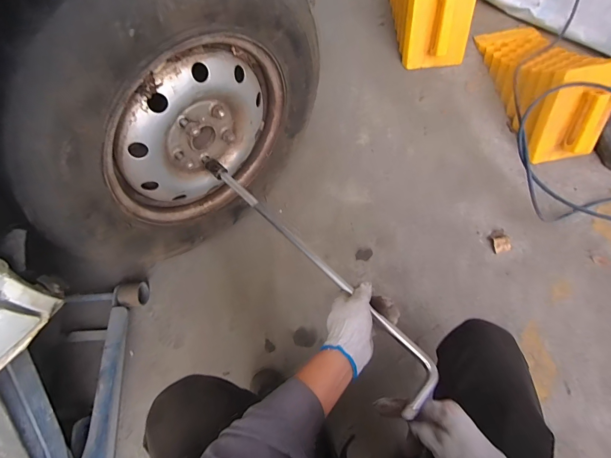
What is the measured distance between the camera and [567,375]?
79.2cm

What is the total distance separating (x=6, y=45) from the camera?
34.3 centimetres

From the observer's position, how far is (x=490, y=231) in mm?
884

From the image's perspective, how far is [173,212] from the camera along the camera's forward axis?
69.1 centimetres

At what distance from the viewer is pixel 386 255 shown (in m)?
0.871

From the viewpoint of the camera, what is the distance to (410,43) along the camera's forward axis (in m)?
1.001

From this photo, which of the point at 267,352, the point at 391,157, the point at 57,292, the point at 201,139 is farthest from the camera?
the point at 391,157

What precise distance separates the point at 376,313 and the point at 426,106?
0.755m

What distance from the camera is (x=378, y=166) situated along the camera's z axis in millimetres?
942

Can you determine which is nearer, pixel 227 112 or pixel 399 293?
pixel 227 112

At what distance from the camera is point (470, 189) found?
927 millimetres

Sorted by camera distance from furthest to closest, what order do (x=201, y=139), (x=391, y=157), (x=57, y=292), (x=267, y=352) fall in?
(x=391, y=157)
(x=267, y=352)
(x=201, y=139)
(x=57, y=292)

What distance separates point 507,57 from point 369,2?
0.484 meters

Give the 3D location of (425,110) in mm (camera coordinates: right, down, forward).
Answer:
(362, -359, 1007)

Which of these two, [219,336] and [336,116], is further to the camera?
[336,116]

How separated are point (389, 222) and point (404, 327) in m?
0.270

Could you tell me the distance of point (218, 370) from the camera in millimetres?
815

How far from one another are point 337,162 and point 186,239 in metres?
0.472

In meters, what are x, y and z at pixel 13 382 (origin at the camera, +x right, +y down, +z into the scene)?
(-0.492, 0.258, 0.561)

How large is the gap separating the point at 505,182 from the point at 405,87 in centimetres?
40.7

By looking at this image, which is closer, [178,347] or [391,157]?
[178,347]

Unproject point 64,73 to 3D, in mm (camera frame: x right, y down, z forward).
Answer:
(-269, -174, 373)

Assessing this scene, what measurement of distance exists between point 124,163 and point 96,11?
0.230 m
